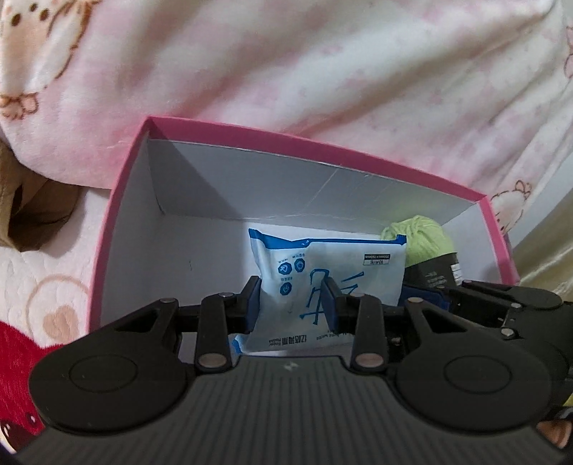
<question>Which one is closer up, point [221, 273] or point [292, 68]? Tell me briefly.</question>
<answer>Point [292, 68] is closer to the camera.</answer>
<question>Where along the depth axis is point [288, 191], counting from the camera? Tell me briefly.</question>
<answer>About 18.8 centimeters.</answer>
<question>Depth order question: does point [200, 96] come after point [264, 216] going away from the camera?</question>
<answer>No</answer>
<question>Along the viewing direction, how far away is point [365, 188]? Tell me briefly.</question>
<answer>Maybe 18.8 centimeters.</answer>
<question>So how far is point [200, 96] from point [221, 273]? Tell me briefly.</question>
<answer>I get 13.2 centimeters.</answer>
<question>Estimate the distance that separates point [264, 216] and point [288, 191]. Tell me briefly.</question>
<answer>Estimated: 4.2 centimeters.</answer>
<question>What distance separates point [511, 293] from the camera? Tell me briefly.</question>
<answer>12.9 centimeters.</answer>
